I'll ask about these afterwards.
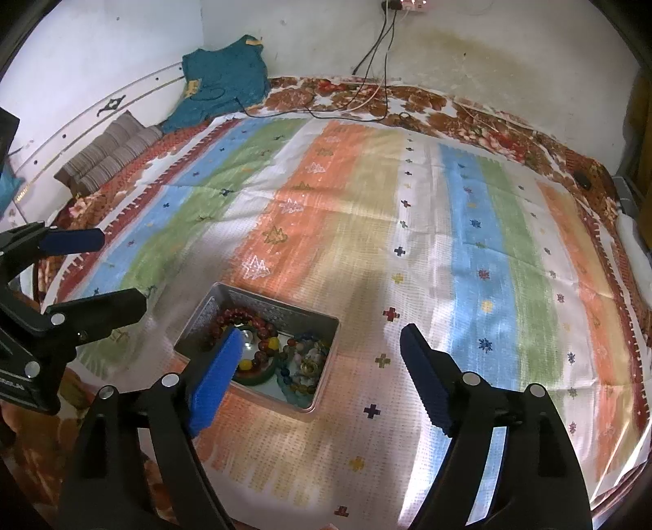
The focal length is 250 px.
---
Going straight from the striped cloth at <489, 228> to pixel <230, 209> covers 471 millimeters.
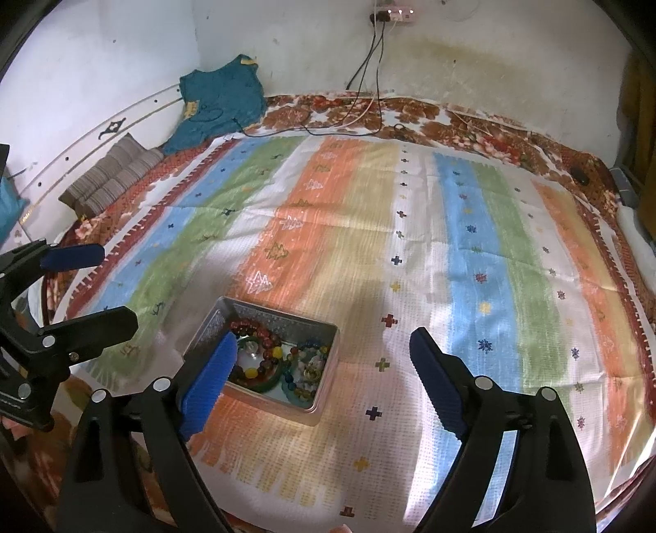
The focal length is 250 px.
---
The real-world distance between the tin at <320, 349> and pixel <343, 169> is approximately 429 millimeters.
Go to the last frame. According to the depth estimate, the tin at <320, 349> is 269 millimeters from the camera.
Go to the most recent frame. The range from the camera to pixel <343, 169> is 553 millimeters.
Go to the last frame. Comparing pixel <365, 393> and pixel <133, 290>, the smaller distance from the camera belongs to pixel <365, 393>.
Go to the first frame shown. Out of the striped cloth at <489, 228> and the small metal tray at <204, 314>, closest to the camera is the small metal tray.
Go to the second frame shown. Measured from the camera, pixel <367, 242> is 395 millimeters away.
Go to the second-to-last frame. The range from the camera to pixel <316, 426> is 210 millimeters.
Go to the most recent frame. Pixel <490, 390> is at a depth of 66 millimeters.
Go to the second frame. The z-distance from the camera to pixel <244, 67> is 840 millimeters.
